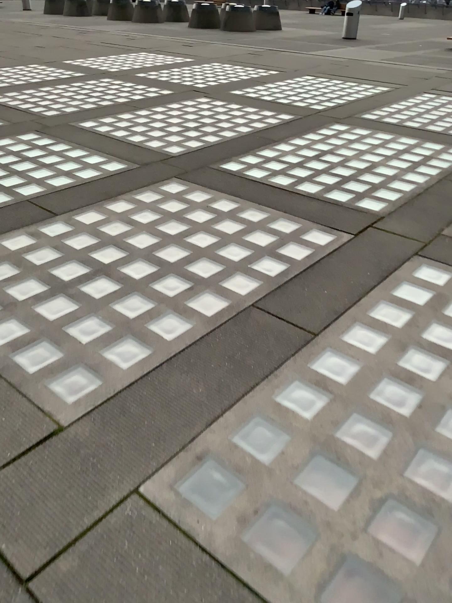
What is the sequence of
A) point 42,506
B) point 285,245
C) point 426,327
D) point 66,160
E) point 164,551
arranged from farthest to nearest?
point 66,160
point 285,245
point 426,327
point 42,506
point 164,551

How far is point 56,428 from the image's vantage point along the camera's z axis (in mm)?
1830

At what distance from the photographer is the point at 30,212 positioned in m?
3.57

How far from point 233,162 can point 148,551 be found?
12.1 feet

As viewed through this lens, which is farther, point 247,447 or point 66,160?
point 66,160

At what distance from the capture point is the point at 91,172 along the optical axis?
170 inches

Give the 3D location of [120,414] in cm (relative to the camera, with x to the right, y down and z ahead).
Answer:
(-40, 45, 190)

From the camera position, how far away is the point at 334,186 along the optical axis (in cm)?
413

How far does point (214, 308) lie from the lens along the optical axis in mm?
2543

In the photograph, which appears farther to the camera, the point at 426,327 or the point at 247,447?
the point at 426,327

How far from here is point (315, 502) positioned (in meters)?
1.60

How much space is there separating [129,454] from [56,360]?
0.65 meters

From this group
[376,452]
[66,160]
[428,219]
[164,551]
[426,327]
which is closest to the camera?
[164,551]

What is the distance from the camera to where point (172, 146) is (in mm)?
4977

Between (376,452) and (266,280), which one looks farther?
(266,280)

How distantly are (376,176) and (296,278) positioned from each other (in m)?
2.01

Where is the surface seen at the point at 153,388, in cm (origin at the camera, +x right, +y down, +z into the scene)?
(-29, 38, 203)

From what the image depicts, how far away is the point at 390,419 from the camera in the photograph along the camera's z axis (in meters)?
1.92

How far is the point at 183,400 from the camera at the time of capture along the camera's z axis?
1974 mm

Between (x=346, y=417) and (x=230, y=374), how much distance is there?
0.50 metres

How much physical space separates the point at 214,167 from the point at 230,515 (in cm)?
345

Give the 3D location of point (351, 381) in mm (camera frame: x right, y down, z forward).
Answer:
(531, 366, 2107)

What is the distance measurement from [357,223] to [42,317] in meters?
2.19
